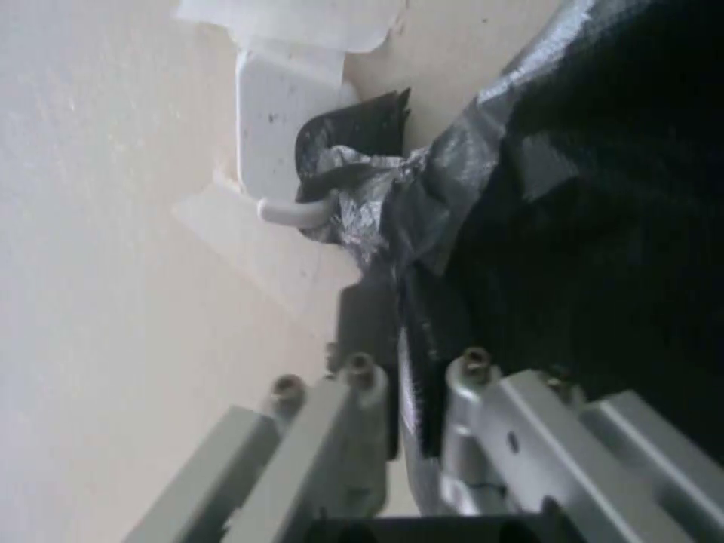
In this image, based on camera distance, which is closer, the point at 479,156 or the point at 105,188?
the point at 479,156

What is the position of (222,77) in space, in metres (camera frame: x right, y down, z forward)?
(-0.065, -0.067, 0.168)

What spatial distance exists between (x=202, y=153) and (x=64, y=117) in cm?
9.8

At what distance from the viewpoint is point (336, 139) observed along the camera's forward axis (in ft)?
0.468

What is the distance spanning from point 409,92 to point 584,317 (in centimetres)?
8.6

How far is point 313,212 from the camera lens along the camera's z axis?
13.1cm

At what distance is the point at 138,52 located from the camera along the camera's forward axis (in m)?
0.178

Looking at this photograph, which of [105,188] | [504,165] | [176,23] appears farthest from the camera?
[105,188]

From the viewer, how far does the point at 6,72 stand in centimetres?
21.6

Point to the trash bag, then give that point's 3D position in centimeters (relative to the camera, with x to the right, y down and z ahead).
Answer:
[452,218], at (2.9, -1.3, 11.9)

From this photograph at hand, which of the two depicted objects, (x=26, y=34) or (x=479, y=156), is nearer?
(x=479, y=156)

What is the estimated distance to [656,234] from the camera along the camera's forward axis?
10.4 cm

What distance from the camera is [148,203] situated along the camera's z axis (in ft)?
0.745

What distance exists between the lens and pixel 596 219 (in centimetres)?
10.7

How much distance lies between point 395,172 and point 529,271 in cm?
5.2

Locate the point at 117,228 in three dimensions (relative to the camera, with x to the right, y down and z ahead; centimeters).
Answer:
(-16.9, -2.2, 24.9)

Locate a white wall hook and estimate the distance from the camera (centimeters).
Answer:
(290, 211), 12.8 centimeters

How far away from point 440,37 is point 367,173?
0.144 ft

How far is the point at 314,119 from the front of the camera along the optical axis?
0.469ft
